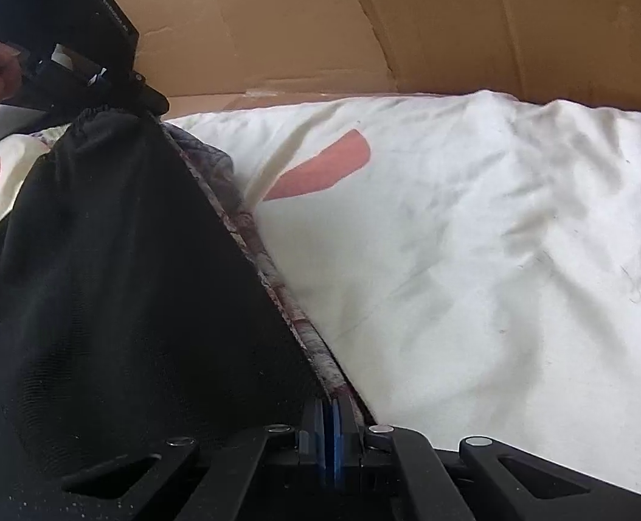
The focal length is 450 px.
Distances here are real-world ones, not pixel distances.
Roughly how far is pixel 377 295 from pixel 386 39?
25.4 centimetres

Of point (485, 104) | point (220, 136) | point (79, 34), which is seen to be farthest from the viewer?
point (220, 136)

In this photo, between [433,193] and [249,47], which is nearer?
[433,193]

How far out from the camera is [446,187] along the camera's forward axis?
249 mm

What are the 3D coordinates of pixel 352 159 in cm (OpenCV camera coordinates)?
(2.1, -6.9, 30.2)

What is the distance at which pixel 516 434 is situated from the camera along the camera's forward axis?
0.14 meters

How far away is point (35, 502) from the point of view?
5.9cm

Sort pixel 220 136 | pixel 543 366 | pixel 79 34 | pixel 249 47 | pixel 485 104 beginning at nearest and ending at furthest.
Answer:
pixel 543 366
pixel 79 34
pixel 485 104
pixel 220 136
pixel 249 47

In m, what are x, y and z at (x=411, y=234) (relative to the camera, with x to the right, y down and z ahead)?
(0.047, -0.014, 0.235)

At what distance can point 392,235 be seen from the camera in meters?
0.24

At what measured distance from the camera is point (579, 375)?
14.7 centimetres

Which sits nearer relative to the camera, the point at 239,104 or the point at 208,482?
the point at 208,482

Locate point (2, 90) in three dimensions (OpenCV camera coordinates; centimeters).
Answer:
(-17.2, -9.7, 19.0)

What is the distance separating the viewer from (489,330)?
17.7 cm

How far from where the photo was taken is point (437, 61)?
0.34m

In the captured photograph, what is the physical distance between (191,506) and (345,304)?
0.510 feet

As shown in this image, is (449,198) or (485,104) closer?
(449,198)

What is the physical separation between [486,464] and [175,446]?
0.06m

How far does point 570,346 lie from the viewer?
157mm

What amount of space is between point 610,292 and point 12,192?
2.214ft

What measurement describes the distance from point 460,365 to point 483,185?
4.40 inches

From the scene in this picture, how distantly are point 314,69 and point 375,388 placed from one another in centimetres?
35.8

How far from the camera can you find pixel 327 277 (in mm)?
232
